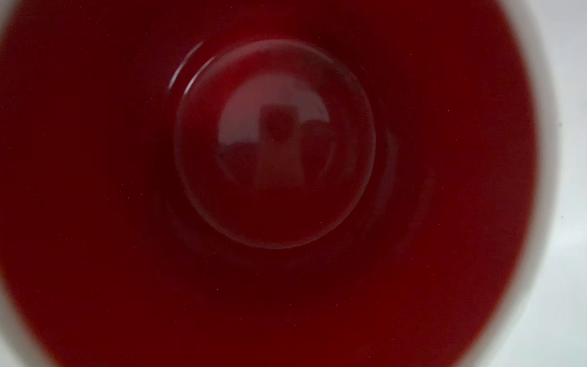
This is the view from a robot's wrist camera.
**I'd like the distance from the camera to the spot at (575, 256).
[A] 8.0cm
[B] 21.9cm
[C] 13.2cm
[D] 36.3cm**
C

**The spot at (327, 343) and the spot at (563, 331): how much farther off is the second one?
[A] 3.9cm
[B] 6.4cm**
B

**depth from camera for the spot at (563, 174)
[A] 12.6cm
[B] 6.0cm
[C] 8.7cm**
A

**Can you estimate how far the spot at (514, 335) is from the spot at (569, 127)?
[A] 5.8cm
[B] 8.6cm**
B

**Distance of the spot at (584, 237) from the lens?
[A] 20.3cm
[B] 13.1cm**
B

